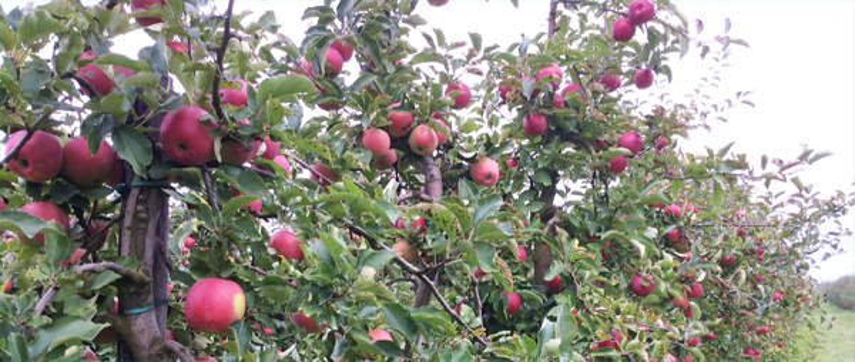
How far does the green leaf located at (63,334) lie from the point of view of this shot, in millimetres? ~745 mm.
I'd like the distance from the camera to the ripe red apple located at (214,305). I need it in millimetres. ~872 mm.
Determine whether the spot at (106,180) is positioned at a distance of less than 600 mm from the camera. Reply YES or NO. NO.
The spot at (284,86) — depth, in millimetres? ~846 mm.
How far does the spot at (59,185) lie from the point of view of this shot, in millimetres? ~901 mm.
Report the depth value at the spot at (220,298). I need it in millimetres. ~876 mm.
